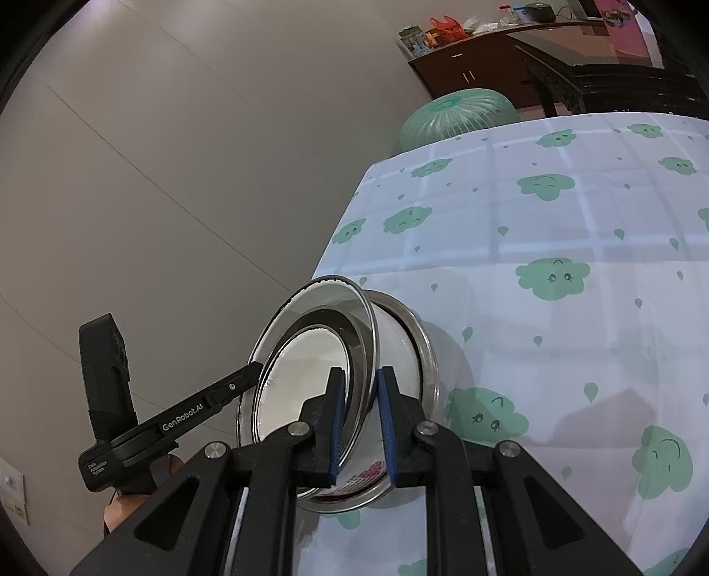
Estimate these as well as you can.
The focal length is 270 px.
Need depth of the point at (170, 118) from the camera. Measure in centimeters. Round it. 42 centimeters
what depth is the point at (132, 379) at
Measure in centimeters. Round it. 38 centimeters
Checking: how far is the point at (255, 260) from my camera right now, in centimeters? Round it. 63 centimeters
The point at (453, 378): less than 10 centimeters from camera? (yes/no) No
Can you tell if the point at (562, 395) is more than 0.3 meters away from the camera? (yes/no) No
